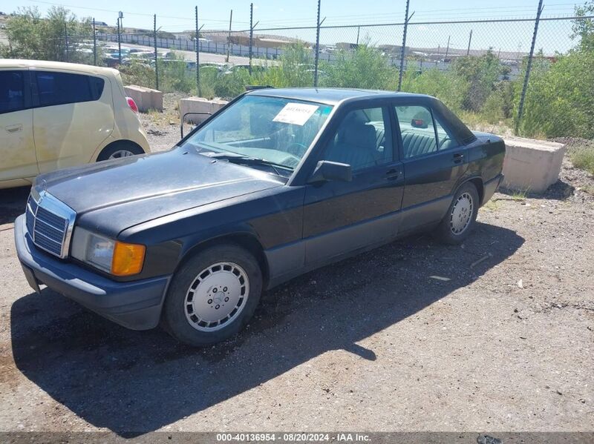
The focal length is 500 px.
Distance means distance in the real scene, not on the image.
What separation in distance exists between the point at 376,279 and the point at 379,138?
1.30 m

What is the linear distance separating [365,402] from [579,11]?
1448 cm

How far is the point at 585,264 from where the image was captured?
5.33 metres

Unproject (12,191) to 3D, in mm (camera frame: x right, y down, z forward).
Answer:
(-3889, -417, 6883)

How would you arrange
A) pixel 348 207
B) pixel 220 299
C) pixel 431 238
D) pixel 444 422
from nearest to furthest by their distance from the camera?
pixel 444 422
pixel 220 299
pixel 348 207
pixel 431 238

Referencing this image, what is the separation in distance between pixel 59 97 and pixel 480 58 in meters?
17.3

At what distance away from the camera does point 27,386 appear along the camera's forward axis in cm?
301

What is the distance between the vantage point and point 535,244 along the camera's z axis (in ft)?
19.2

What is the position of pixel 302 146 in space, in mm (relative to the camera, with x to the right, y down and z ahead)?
(44, -595, 3951)

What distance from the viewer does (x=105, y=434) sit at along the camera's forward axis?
265cm

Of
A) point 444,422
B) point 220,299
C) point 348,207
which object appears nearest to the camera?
point 444,422

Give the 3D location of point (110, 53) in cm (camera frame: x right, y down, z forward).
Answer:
(-1111, -1003, 2991)

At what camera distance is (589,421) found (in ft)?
9.75

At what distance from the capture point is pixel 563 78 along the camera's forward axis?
10586mm

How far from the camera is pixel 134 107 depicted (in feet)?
23.6

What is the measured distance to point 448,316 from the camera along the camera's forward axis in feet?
13.6

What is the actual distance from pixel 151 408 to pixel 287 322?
1.30 metres

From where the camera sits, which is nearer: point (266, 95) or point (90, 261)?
point (90, 261)

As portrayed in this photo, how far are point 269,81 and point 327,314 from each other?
11170mm

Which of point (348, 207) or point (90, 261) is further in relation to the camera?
point (348, 207)

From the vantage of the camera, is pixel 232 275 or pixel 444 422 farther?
pixel 232 275

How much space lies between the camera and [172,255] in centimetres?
308

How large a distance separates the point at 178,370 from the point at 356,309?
1565 mm
